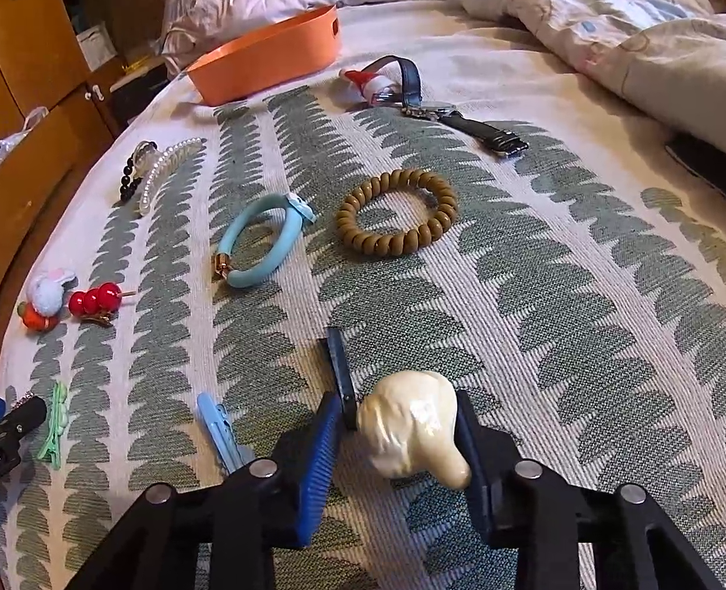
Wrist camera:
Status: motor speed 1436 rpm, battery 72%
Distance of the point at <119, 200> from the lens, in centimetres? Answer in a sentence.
From where the picture was taken, the point at <119, 200> is about 30.3 centimetres away.
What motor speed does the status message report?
1436 rpm
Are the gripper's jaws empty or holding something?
They are holding a shiny cream-coloured object.
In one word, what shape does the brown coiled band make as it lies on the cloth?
Circle
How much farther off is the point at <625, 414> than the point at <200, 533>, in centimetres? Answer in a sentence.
Along the optical axis, the point at <625, 414> is offset behind the point at <200, 533> by 3.9 centimetres.
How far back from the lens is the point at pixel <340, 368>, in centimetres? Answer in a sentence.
Along the camera's viewing axis, the point at pixel <340, 368> is 13.4 centimetres out.
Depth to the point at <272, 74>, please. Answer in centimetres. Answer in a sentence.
Measured from the camera, the point at <272, 74> is 36.9 centimetres away.
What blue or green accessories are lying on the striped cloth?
A light blue band, a blue clip and a green clip.
